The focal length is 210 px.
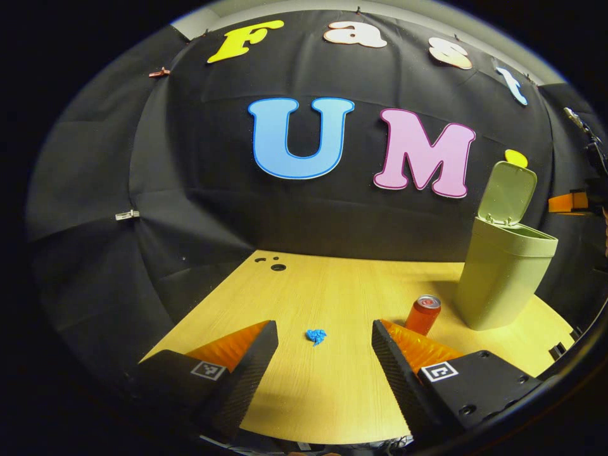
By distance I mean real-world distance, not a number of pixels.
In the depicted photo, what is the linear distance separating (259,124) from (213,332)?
0.674 m

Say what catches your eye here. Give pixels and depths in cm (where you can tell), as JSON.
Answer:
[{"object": "red can", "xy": [422, 314], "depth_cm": 31.0}, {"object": "pale green bin", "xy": [505, 278]}, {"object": "small blue crumpled paper", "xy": [315, 336], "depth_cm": 35.8}]

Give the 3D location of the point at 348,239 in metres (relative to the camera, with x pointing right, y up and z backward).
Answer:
(0.155, -0.044, -0.703)

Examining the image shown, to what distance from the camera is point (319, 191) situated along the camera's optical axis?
2.120 ft

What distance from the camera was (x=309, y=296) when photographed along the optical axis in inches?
20.52

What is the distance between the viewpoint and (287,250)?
77.4 centimetres

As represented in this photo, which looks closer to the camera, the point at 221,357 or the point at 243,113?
the point at 221,357

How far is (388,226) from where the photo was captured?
2.149 feet

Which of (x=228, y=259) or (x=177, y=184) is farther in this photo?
(x=228, y=259)

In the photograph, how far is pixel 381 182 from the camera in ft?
1.938

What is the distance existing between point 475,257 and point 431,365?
1.474 ft

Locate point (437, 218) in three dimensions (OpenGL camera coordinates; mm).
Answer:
(467, 43, -599)

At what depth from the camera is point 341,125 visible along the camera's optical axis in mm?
549

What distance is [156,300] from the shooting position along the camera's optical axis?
0.550 metres

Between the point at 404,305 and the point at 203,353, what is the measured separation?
0.521 metres

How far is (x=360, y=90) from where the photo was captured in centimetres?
49.3

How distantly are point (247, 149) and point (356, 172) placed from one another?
14.56 inches

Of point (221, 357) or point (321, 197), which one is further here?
point (321, 197)
